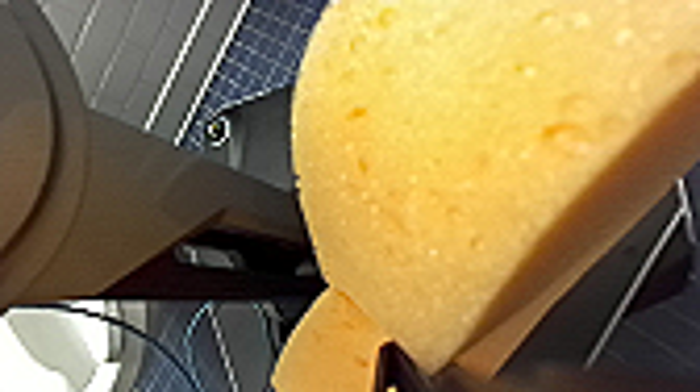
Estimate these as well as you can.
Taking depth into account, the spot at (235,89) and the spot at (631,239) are 951mm apart.
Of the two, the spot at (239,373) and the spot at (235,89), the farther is the spot at (235,89).
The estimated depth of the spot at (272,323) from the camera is 479mm.
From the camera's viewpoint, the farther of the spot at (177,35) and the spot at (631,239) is the spot at (177,35).
